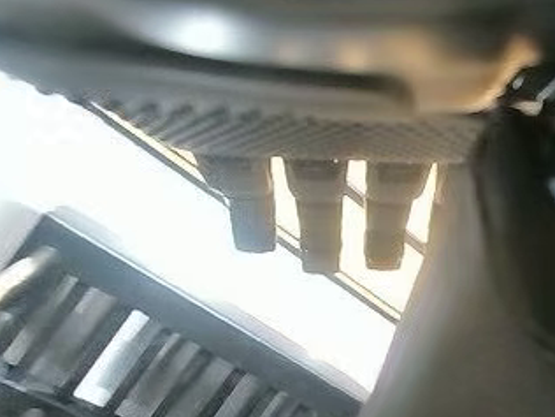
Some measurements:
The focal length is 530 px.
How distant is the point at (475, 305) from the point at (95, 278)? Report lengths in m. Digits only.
0.238
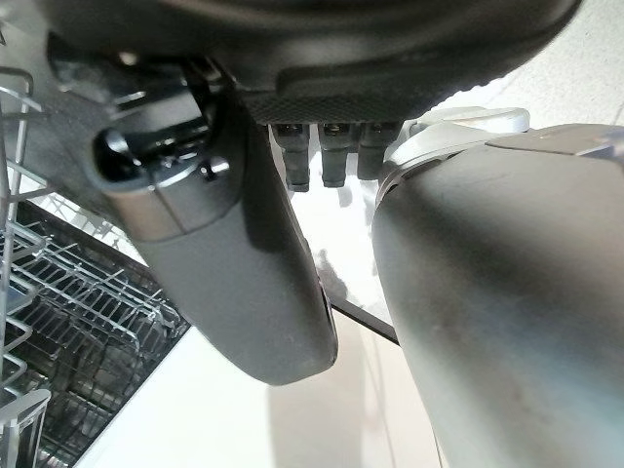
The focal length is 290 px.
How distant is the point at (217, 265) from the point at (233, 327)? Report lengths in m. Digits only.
0.024
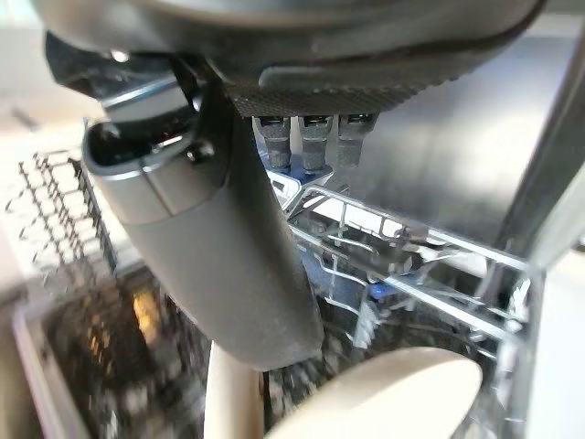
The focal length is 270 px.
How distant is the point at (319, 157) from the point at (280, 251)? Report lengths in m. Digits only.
0.094
